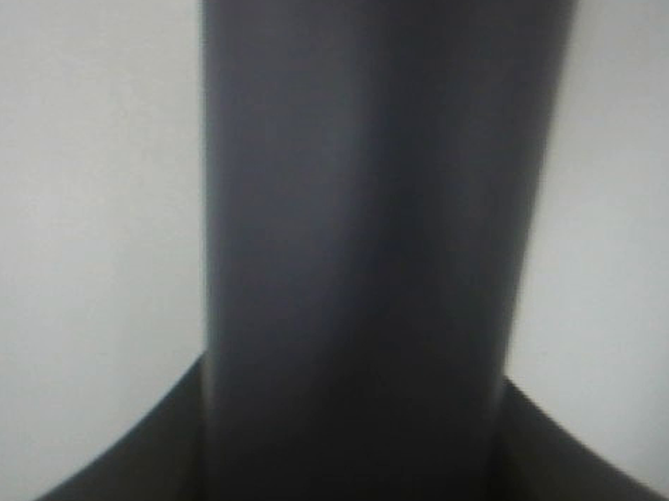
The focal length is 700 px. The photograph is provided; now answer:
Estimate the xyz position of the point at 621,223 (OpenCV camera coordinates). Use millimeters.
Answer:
(99, -9, 245)

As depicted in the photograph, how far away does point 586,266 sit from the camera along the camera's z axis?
25.3 centimetres

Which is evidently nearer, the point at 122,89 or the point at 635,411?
the point at 122,89

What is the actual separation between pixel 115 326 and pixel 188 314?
0.029m

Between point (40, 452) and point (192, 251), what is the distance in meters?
0.116

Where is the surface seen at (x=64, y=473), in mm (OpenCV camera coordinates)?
(-112, 92, 304)

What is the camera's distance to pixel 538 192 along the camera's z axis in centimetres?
23.9

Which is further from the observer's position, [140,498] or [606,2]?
[606,2]

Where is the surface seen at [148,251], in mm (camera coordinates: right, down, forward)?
(-66, 0, 253)

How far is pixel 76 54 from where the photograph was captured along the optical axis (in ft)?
0.723

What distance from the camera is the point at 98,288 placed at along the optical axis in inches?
10.28

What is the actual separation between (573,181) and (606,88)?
3.3 cm

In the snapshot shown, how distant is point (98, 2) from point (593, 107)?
160mm

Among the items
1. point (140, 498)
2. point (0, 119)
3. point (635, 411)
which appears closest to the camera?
point (140, 498)

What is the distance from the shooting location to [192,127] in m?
0.231

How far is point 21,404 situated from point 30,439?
0.71 inches

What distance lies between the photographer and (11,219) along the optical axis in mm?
248

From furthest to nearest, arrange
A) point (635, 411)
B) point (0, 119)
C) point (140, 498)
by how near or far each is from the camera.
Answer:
point (635, 411), point (0, 119), point (140, 498)

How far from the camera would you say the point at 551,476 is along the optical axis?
0.076 metres

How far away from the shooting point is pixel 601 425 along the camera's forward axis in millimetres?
287

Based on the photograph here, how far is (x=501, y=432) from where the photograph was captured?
0.280 feet

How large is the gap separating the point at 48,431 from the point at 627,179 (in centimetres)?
24.1

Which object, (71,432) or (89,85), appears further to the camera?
(71,432)
